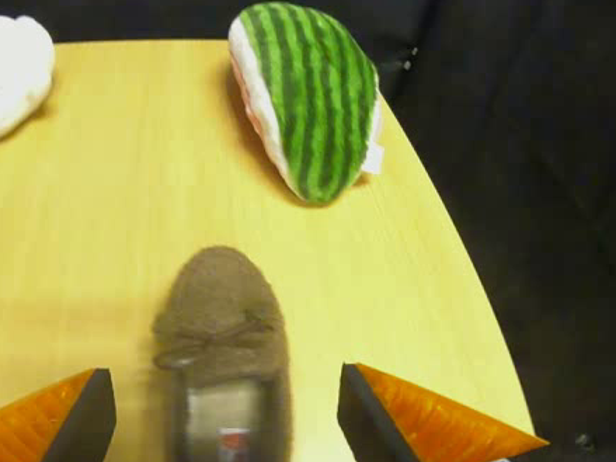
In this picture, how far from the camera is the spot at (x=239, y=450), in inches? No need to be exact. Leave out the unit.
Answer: 9
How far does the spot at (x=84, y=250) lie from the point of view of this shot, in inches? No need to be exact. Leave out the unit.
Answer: 14
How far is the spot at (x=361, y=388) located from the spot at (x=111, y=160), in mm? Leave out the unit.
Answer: 397
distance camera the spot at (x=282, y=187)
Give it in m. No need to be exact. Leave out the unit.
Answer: 0.44
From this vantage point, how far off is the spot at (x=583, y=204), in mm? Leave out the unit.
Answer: 623
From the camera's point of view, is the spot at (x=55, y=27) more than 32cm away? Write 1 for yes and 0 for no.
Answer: 1
